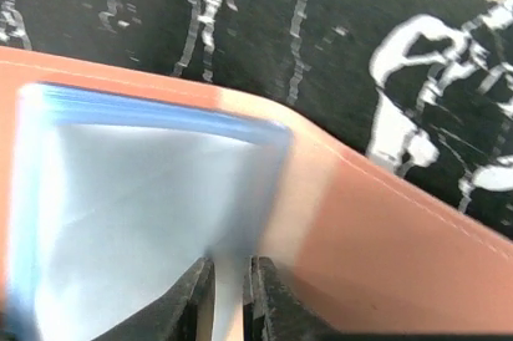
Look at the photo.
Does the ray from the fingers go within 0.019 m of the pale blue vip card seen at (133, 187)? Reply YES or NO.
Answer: NO
